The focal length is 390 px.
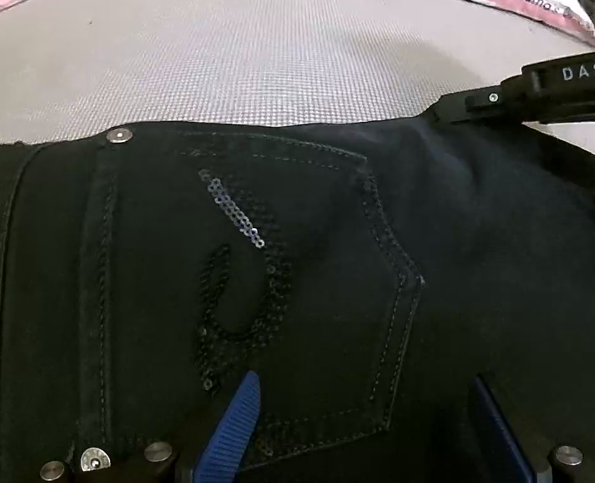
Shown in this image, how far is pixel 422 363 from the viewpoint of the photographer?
0.126 m

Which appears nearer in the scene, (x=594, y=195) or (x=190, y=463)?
(x=190, y=463)

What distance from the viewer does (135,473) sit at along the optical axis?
65 mm

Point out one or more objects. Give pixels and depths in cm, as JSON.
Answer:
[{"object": "beige mattress", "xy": [247, 57], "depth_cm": 24.7}]

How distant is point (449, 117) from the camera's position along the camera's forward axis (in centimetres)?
19.3

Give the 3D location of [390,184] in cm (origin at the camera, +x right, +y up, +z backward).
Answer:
(3.9, 2.5, -16.0)

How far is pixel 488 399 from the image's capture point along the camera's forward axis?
0.089 m

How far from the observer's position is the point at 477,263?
150 millimetres

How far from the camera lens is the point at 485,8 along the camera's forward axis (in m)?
0.384

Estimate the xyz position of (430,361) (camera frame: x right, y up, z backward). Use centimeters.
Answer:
(4.7, -4.3, -12.7)

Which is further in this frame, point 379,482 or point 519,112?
point 519,112

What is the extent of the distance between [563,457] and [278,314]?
9.6 centimetres

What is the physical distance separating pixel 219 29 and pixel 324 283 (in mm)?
236

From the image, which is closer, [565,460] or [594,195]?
[565,460]

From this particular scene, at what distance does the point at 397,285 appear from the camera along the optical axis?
0.141 metres

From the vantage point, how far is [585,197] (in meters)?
0.175

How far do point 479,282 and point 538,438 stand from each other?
0.086 m
